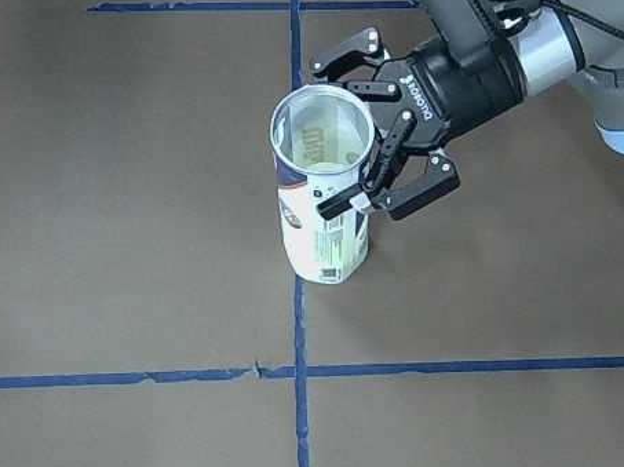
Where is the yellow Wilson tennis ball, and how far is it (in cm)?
(316, 139), 75.9 cm
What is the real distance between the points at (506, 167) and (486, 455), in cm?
28.4
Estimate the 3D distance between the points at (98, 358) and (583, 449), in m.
0.428
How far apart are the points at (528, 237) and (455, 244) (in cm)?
7.0
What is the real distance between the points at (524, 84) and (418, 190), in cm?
10.8
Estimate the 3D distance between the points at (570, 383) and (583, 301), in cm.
8.2
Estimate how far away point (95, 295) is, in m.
0.853
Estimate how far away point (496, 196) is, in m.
0.918
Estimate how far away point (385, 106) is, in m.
0.710
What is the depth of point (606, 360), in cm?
84.9
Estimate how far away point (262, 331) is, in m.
0.846
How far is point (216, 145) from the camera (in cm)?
92.2
